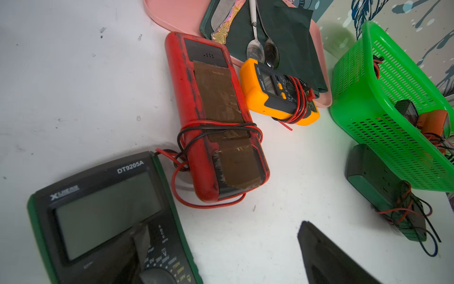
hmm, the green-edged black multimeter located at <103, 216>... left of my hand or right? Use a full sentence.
To reach the green-edged black multimeter located at <103, 216>, the hand has to go left.
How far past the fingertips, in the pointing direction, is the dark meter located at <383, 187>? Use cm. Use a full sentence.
In the pointing direction, the distance still to close between the jaws and the dark meter located at <383, 187> is 15.2cm.
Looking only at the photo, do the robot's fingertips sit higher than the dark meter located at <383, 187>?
No.
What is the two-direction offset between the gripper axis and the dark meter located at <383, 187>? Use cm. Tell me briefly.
Shift 28.2cm right and 11.0cm down.
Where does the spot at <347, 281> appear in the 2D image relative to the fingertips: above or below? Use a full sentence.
In the 2D image, the spot at <347, 281> is below the fingertips.
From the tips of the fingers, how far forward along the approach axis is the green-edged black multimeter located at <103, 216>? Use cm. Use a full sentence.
For the fingertips to be even with the green-edged black multimeter located at <103, 216>, the arm must advance 1.9cm.
